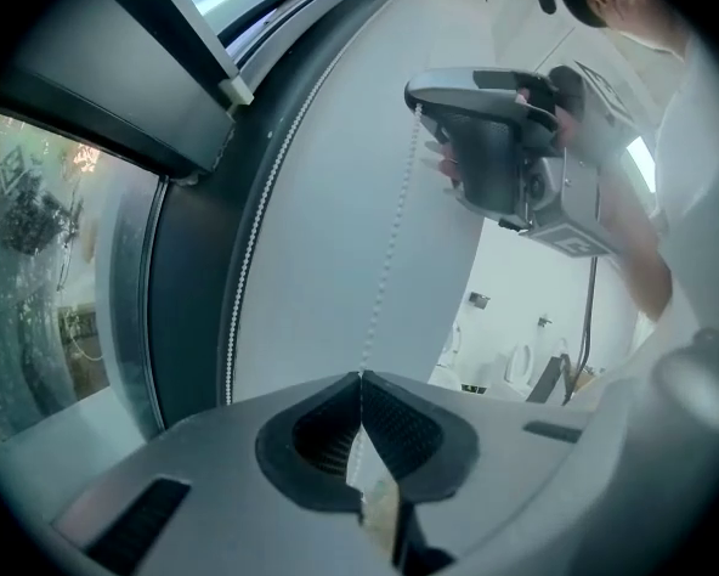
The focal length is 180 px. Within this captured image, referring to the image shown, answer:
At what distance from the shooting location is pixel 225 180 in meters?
0.137

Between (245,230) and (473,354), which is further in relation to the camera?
(473,354)

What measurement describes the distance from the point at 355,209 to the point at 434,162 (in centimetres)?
10.4

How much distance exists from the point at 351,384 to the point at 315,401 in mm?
26

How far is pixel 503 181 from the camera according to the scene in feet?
0.348

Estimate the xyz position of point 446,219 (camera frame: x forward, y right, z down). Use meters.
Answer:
(0.179, 0.093, -0.073)

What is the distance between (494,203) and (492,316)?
2010 mm

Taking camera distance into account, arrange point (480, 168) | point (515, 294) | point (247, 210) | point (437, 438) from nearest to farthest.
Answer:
1. point (437, 438)
2. point (480, 168)
3. point (247, 210)
4. point (515, 294)

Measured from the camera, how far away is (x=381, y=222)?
182mm

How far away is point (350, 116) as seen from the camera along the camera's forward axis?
164 mm

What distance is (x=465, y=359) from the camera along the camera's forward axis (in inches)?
65.99

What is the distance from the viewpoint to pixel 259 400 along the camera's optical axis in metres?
0.070

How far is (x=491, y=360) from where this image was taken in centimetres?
166.3

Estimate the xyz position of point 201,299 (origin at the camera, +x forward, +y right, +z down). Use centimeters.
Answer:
(15.4, -16.4, 1.2)

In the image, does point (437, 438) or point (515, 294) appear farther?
point (515, 294)

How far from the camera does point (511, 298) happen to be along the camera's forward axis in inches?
63.87

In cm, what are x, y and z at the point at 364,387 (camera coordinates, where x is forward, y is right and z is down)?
(9.7, 0.3, 5.6)

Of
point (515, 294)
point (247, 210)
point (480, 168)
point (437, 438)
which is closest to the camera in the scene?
point (437, 438)

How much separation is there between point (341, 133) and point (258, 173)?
0.103m

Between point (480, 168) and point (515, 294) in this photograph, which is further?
point (515, 294)

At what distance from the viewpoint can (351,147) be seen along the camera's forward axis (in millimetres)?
169

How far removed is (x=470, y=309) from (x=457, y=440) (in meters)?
1.930

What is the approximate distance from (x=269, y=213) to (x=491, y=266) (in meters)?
2.023
